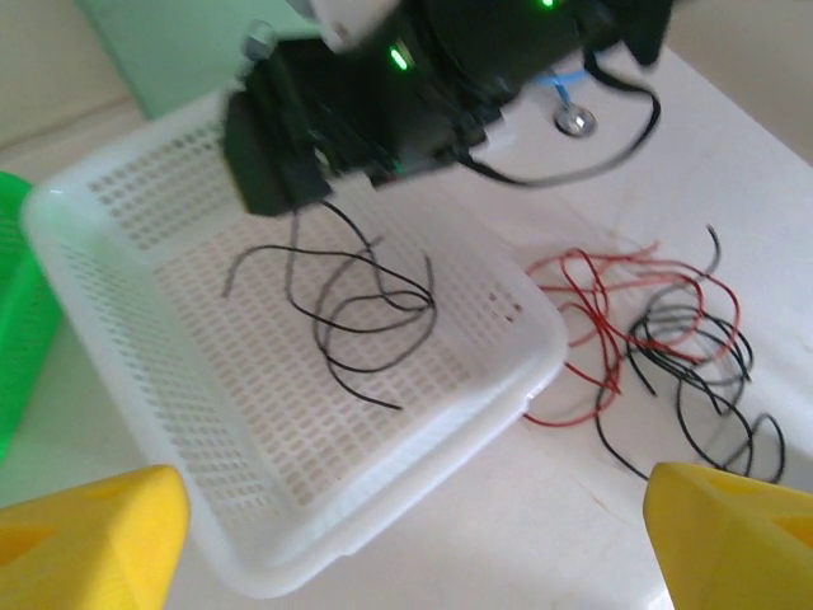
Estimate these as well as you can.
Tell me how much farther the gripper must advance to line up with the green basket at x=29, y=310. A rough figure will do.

about 10 inches

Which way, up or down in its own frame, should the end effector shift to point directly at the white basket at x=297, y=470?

down

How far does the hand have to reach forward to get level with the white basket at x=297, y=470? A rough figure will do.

about 9 inches

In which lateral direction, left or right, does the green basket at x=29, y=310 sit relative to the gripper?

left

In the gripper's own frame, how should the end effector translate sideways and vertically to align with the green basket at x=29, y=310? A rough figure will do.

left: 11 inches / down: 3 inches

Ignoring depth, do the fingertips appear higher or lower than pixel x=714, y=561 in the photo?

higher

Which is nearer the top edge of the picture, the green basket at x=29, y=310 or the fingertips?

the green basket at x=29, y=310

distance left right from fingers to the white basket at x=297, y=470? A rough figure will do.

left: 3 inches

